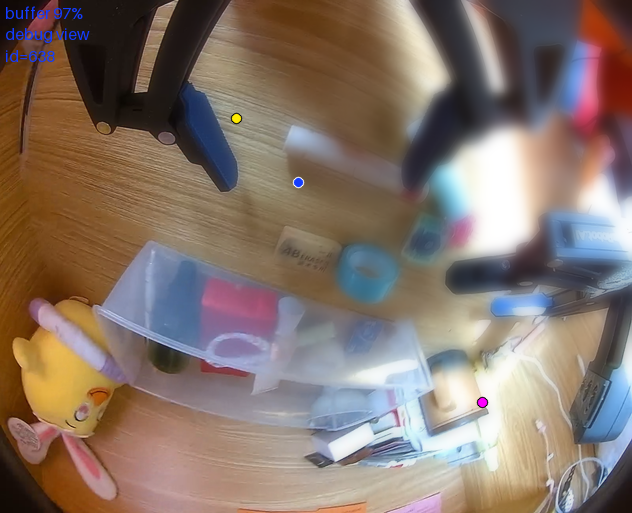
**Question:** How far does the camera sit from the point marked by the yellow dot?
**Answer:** 11.0 cm

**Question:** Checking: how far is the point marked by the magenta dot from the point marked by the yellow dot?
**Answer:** 39.5 cm

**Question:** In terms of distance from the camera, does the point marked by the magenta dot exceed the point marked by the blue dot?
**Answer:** yes

